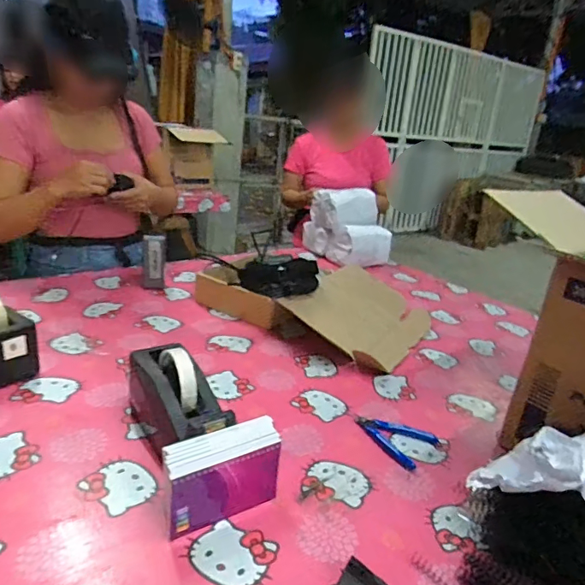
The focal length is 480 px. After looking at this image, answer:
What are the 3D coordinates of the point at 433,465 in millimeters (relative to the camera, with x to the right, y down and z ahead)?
(192, 236, 653)

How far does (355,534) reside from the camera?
1.747 ft

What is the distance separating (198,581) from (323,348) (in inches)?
20.21

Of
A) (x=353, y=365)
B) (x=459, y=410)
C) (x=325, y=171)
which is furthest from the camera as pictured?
(x=325, y=171)

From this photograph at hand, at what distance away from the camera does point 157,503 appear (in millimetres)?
540

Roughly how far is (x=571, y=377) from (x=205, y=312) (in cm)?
69.0

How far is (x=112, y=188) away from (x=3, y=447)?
2.183 ft

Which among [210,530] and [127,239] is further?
[127,239]

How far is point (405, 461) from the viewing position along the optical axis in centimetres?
64.5

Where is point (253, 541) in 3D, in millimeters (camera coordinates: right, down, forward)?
(-41, 264, 508)

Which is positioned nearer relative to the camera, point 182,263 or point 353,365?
point 353,365

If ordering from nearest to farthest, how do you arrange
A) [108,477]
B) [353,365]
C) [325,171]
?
[108,477] < [353,365] < [325,171]

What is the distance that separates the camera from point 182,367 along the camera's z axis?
1.968 ft

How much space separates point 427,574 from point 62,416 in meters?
0.498

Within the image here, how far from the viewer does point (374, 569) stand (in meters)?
0.495

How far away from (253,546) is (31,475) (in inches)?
10.77

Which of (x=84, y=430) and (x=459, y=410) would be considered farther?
(x=459, y=410)

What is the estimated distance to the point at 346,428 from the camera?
707 mm

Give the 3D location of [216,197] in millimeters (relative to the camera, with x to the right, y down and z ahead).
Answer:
(-395, -497, 2498)

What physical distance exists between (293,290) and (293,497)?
48.7 centimetres

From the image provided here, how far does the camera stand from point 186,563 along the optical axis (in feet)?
1.560

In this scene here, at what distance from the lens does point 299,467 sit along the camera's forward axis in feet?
2.036

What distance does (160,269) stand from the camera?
43.20 inches
